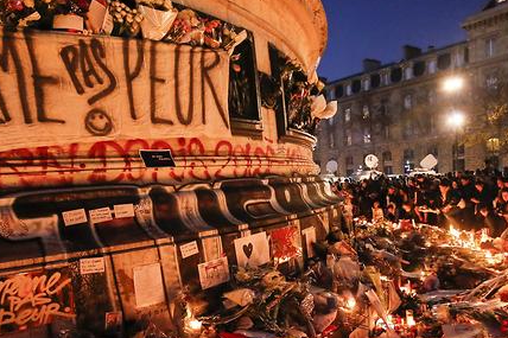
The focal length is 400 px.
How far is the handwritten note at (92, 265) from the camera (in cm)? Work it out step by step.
Edge pixels: (79, 266), (105, 264)
True size: about 25.8 cm
Apparent size = sqrt((105 - 79)^2 + (266 - 264)^2) = 26 px
Distance from the camera = focal length * true size / apparent size = 400 * 25.8 / 26 = 396.9 cm
